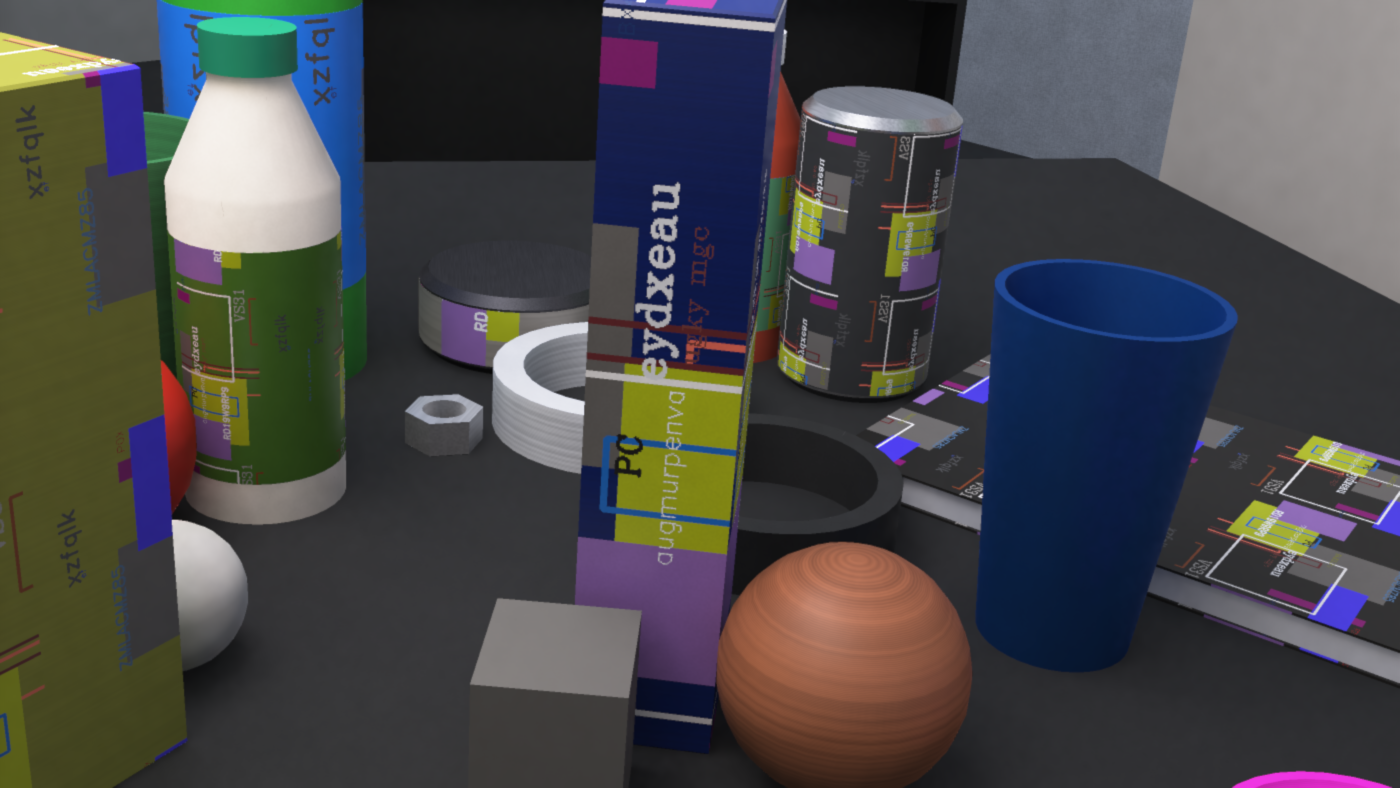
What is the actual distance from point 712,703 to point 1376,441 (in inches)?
14.92

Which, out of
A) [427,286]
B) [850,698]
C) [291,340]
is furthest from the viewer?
[427,286]

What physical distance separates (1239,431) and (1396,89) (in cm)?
37.7

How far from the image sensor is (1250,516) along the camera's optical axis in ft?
1.821

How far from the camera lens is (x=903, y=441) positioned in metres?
0.593

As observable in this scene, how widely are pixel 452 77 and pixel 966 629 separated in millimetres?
1612

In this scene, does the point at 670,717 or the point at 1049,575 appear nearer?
the point at 670,717

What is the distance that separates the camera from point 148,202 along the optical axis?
353mm

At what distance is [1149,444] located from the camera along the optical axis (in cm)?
43.8

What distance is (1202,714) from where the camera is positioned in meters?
0.460

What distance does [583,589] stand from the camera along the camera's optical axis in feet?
1.336

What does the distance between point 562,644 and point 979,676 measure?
0.150 m

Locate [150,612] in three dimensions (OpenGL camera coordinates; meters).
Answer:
(-0.137, -0.055, -0.387)

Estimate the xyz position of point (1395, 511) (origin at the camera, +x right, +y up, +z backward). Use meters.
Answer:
(0.255, -0.043, -0.568)

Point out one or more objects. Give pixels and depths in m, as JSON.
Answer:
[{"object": "can", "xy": [867, 241], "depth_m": 0.624}, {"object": "block", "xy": [554, 697], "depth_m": 0.363}]

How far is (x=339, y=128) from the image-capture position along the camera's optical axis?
59.6 centimetres

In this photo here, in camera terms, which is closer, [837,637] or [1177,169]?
[837,637]

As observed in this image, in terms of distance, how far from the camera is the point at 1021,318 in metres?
0.438
